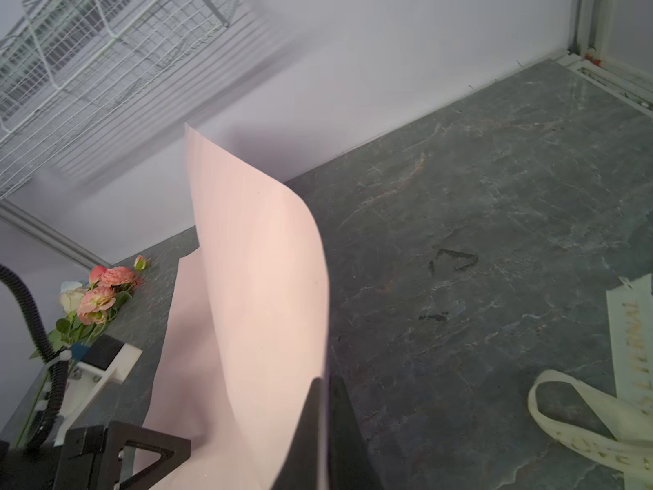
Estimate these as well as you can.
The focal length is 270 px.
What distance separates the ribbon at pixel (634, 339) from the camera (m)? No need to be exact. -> The camera is 0.20m from the ribbon at pixel (634, 339).
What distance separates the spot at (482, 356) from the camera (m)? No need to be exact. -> The camera is 0.24m from the spot at (482, 356).
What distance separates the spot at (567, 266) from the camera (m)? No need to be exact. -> The camera is 0.24m from the spot at (567, 266).
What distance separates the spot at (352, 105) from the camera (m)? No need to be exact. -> The camera is 0.50m from the spot at (352, 105).
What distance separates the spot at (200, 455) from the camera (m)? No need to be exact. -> The camera is 0.31m from the spot at (200, 455).
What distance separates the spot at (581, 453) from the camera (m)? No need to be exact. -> The camera is 0.18m from the spot at (581, 453).
